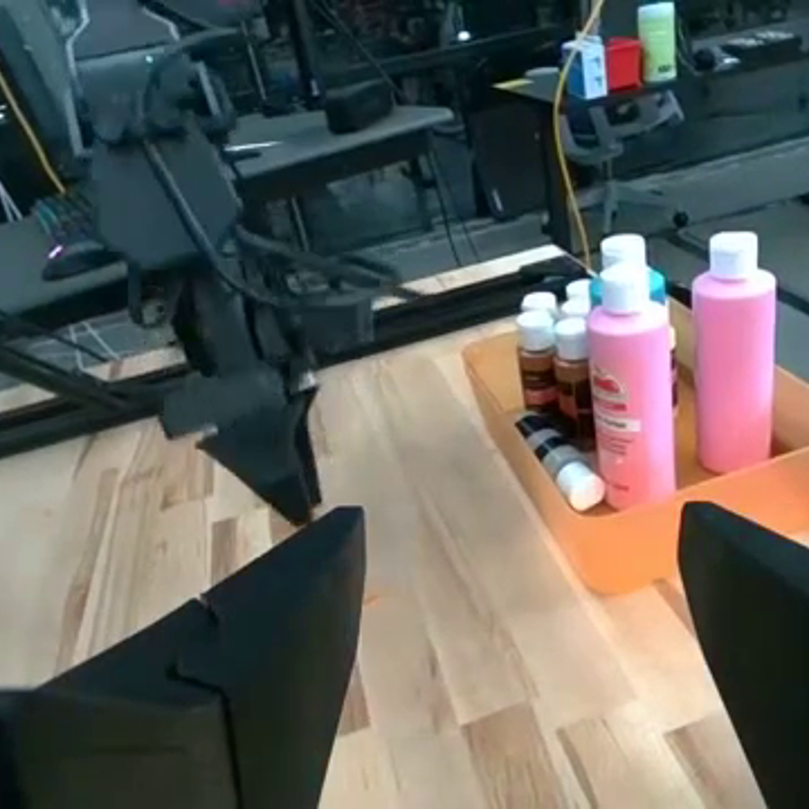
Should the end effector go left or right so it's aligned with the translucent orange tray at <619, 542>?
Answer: Right!
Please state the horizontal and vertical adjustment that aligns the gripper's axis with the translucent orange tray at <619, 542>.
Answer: Go 2.9 in to the right and 6.3 in down.
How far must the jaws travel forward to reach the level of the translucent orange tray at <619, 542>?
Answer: That'd be 10.1 in.
